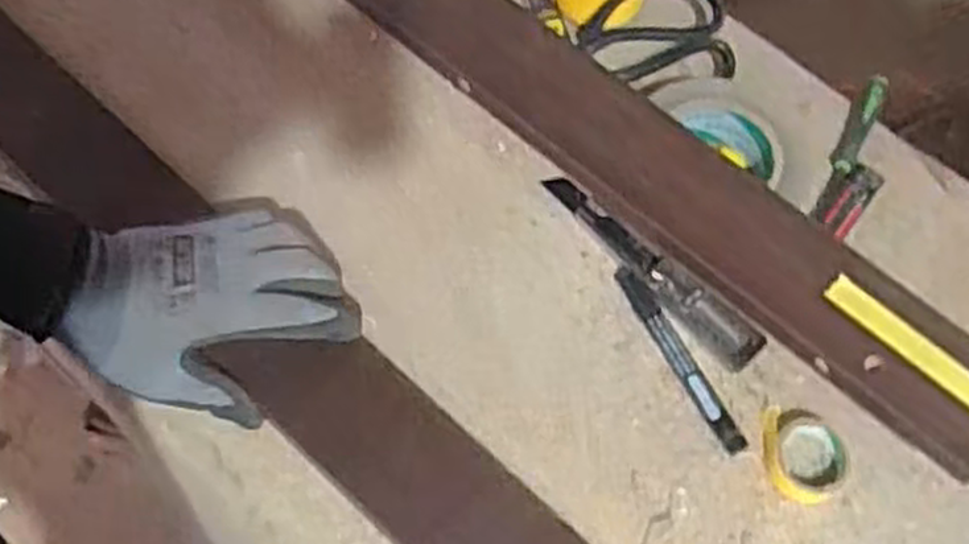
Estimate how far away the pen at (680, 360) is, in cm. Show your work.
Edges: (622, 266), (738, 452)
Actual span across the view ≈ 13.5 cm
Span in the image = sqrt((738 - 622)^2 + (452 - 266)^2) = 219 px
Focal length ≈ 1030 px
Depth = focal length * actual span / span in the image = 1030 * 13.5 / 219 = 63.5 cm
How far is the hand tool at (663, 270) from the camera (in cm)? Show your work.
Edges: (555, 177), (752, 358)
Actual span across the view ≈ 17.5 cm
Span in the image = sqrt((752 - 555)^2 + (358 - 177)^2) = 268 px
Depth = focal length * actual span / span in the image = 1030 * 17.5 / 268 = 67.3 cm
